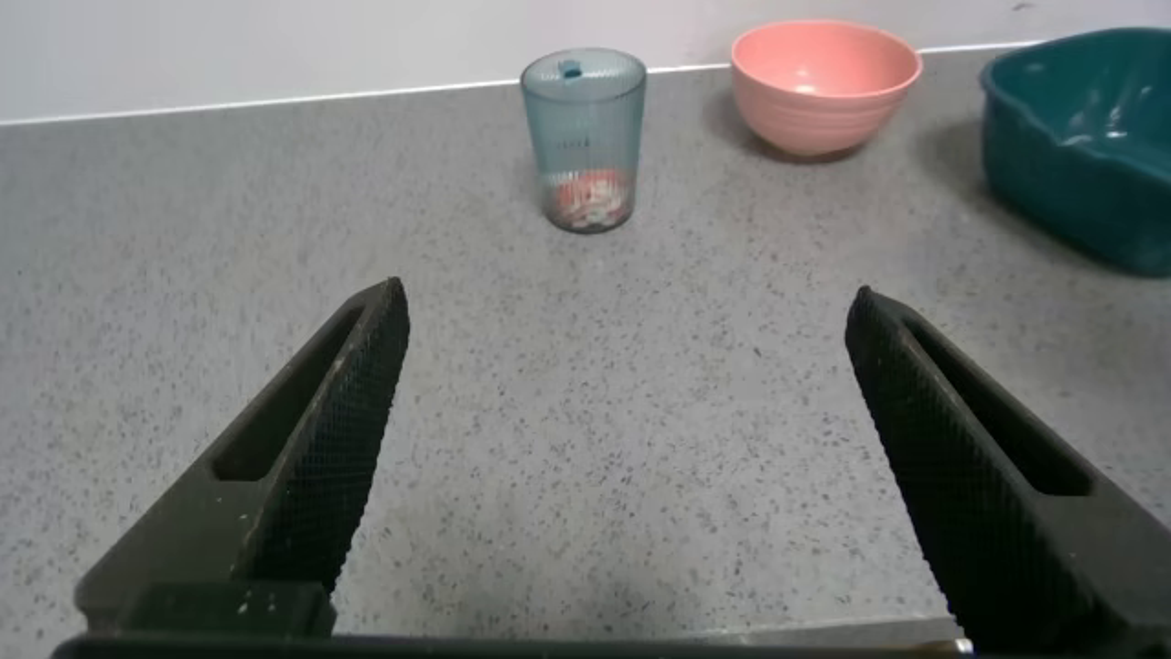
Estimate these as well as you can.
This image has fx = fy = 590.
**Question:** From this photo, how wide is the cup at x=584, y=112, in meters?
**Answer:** 0.075 m

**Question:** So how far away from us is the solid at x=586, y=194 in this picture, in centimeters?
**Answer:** 42.3 cm

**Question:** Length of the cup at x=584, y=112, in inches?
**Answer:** 5.2 in

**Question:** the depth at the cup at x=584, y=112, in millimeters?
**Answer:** 373 mm

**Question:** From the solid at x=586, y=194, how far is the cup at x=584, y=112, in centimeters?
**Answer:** 6.5 cm

